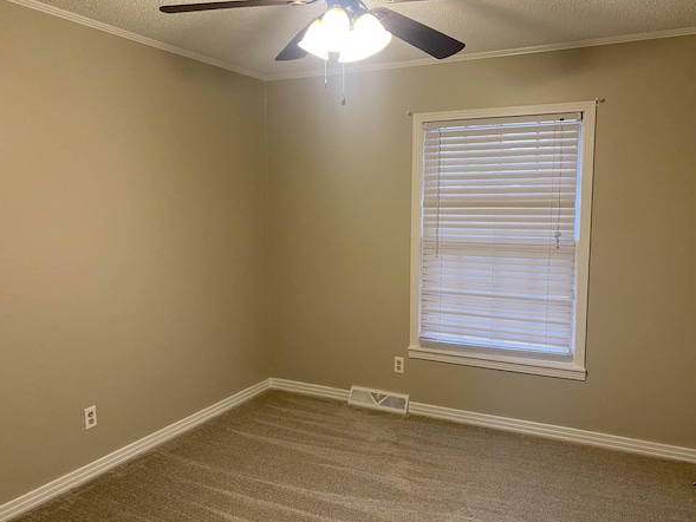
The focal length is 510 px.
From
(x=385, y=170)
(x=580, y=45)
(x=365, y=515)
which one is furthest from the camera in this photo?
(x=385, y=170)

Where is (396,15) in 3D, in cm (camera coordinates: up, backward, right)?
(93, -193, 18)

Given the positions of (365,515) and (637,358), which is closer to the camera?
(365,515)

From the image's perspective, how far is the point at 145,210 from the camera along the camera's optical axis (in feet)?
9.91

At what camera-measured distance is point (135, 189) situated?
295cm

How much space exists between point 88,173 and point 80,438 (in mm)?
1409

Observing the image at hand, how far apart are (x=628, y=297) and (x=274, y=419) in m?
2.39

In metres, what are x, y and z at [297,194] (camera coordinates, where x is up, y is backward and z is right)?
(0.51, -3.88, -0.38)

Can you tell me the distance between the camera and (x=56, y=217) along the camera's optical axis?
2553 mm

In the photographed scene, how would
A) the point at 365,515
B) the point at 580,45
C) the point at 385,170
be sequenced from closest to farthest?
the point at 365,515 < the point at 580,45 < the point at 385,170

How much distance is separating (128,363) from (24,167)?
3.96 ft

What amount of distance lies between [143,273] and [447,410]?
2.18 metres

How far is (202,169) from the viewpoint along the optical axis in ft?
11.1

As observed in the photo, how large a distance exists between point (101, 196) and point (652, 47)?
314 centimetres

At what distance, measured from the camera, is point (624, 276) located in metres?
2.99

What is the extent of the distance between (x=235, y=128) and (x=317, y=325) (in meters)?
1.57

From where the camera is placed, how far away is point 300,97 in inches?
149

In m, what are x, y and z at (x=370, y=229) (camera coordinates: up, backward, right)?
(0.22, -3.65, 0.16)

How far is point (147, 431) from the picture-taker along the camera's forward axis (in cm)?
312

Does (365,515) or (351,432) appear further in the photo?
(351,432)

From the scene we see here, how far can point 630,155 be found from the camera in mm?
2915

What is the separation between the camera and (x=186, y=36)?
2.90 meters

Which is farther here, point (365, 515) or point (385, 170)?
point (385, 170)
